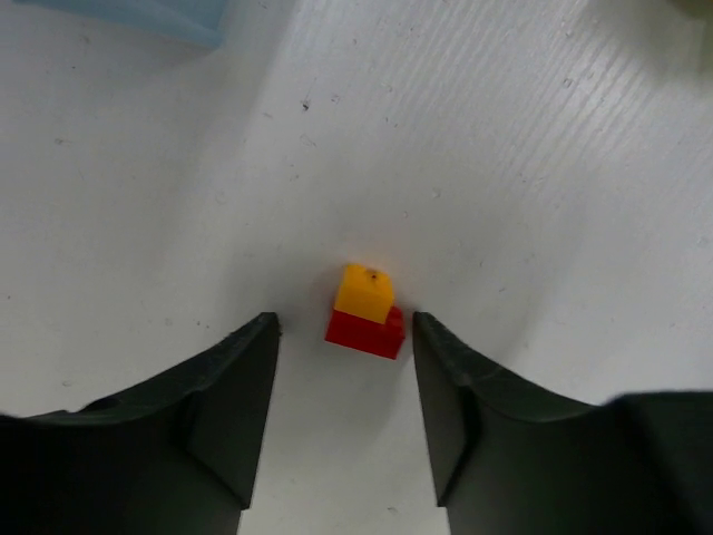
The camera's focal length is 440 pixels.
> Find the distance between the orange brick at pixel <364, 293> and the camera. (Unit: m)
The orange brick at pixel <364, 293> appears at a camera distance of 0.135 meters.
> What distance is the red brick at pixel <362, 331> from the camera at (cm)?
Seen from the camera, the red brick at pixel <362, 331> lies at a depth of 14.0 centimeters.
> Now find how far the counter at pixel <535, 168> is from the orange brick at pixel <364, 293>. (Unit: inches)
Measured in 3D, the distance from the orange brick at pixel <364, 293> to the counter at pixel <535, 168> is 2.5 inches.
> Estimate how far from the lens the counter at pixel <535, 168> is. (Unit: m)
The counter at pixel <535, 168> appears at a camera distance of 0.131 meters.
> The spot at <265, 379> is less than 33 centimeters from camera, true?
Yes
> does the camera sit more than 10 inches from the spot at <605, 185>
No
